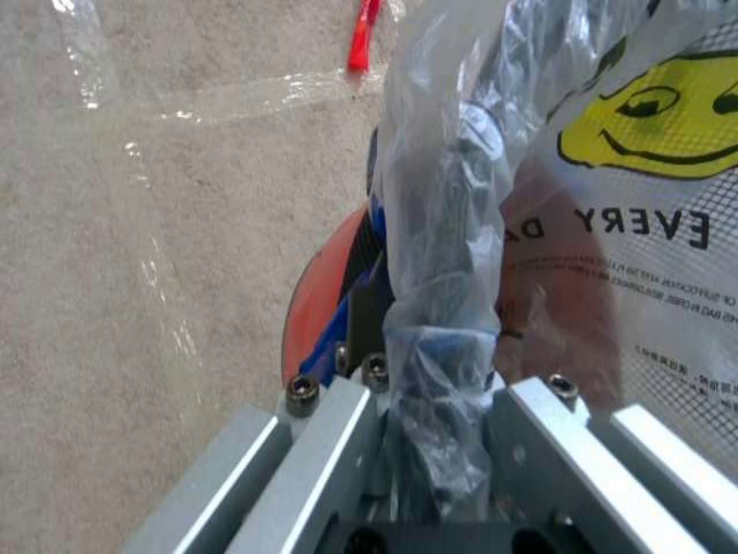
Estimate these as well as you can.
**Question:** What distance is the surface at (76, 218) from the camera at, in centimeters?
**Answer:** Roughly 41.8 cm.

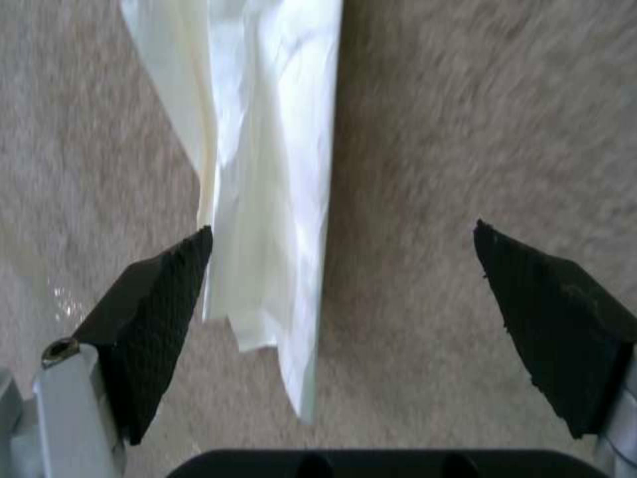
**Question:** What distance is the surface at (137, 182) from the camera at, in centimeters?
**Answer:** Roughly 21.6 cm.

